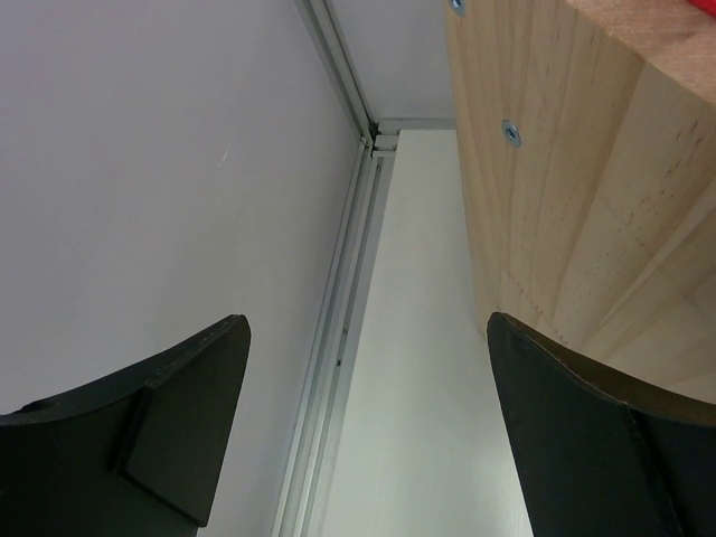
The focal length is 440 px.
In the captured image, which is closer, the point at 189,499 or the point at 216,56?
the point at 189,499

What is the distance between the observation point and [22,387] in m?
0.25

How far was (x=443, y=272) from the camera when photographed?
0.58 metres

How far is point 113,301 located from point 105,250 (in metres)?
0.04

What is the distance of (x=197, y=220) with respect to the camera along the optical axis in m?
0.38

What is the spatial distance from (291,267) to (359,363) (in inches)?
5.90

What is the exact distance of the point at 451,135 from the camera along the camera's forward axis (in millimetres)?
648

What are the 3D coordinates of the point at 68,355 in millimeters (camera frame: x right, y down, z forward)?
(-189, 55, 277)

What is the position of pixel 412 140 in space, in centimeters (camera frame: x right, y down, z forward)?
(7.4, -19.6, 66.4)

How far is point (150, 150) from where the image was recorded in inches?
12.77

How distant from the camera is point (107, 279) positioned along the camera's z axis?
0.30 metres

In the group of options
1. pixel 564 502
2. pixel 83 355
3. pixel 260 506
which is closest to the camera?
pixel 564 502

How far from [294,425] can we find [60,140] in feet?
1.48

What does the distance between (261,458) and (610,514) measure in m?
0.52

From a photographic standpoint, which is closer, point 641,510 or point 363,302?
point 641,510

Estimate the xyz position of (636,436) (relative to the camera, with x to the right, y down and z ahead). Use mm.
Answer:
(41, 25, 66)

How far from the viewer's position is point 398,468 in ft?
1.66

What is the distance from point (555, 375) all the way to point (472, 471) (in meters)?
0.45

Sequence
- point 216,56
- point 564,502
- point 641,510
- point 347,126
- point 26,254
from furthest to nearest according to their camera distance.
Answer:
point 347,126, point 216,56, point 26,254, point 564,502, point 641,510

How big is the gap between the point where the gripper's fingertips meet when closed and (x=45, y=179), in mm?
225

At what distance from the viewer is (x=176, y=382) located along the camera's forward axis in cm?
9.4

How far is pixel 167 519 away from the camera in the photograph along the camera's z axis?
91 mm

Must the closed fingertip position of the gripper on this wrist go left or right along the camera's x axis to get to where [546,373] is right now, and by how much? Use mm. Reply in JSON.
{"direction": "right", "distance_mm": 41}

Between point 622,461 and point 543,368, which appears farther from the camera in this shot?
point 543,368

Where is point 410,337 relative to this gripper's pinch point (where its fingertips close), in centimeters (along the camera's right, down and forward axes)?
(5.8, 6.8, 40.8)

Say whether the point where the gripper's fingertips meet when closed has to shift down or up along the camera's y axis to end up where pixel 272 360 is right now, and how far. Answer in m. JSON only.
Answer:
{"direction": "down", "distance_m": 0.092}

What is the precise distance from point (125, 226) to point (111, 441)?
0.911 ft
